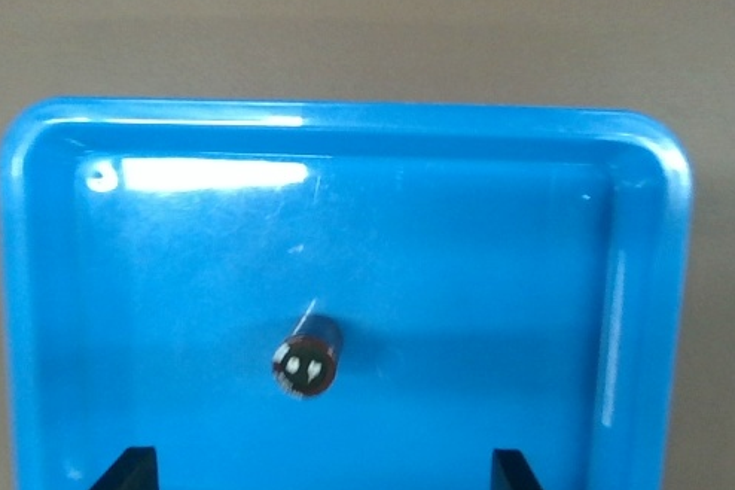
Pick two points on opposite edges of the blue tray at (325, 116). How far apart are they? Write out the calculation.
Physical size ≈ 33.3 cm
Opposite edges: (6, 352), (674, 364)
Apparent size = √((674 - 6)² + (364 - 352)²) = 668 px
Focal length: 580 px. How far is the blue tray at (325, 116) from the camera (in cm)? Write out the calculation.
Distance = focal length · physical size / apparent size = 580 · 33.3 / 668 = 28.9 cm
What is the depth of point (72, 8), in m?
0.29
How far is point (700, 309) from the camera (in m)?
0.30
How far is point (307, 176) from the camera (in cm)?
30.1
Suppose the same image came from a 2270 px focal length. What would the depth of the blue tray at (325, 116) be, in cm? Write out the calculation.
Distance = focal length · physical size / apparent size = 2270 · 33.3 / 668 = 113.2 cm
